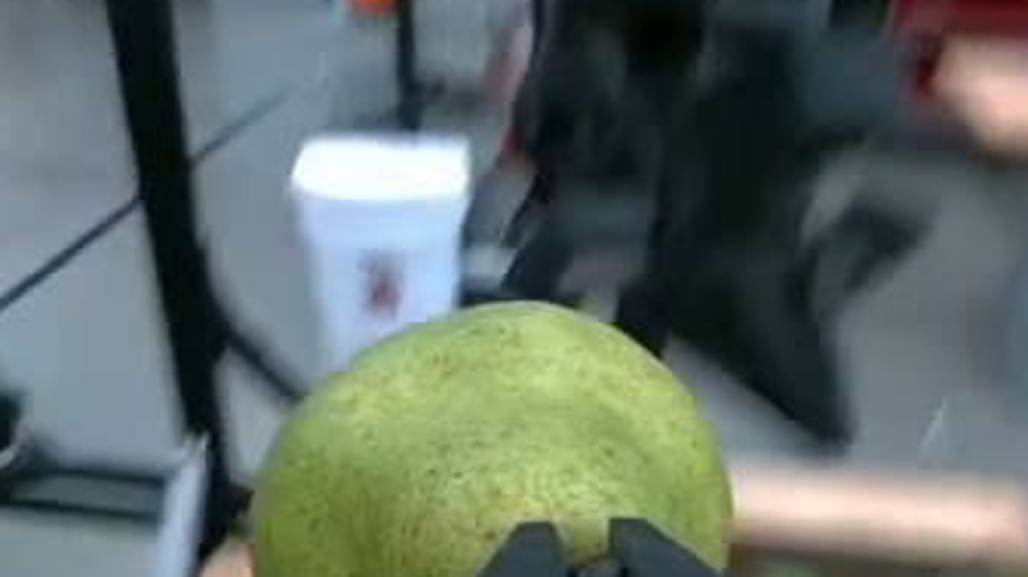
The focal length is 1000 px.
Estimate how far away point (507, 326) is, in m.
0.153
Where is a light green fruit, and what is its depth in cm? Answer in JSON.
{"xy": [507, 418], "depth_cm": 13.7}
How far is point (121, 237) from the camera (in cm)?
354.4
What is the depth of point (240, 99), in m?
4.775
